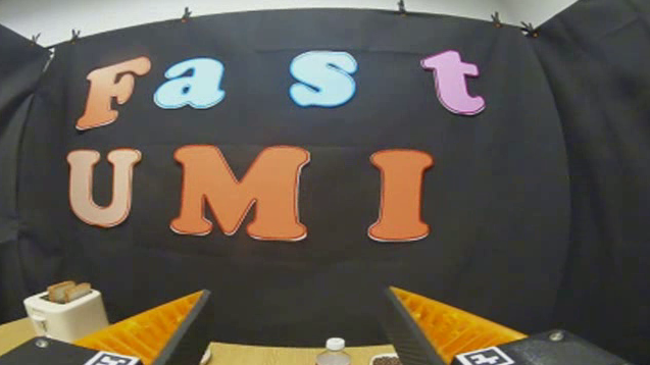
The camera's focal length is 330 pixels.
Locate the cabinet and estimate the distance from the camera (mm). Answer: Can't see any cabinet
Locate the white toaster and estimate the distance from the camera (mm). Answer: [66, 313], 500 mm
